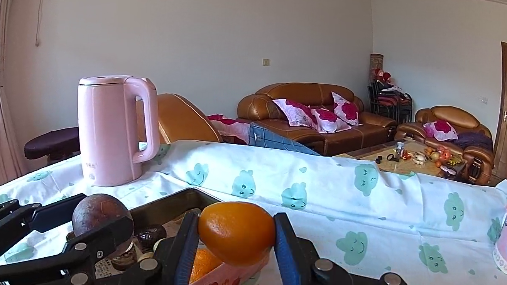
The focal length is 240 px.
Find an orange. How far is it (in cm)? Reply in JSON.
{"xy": [237, 228], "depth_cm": 10.4}
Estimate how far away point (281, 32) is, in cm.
261.4
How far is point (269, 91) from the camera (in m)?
2.55
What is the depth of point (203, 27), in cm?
218.1
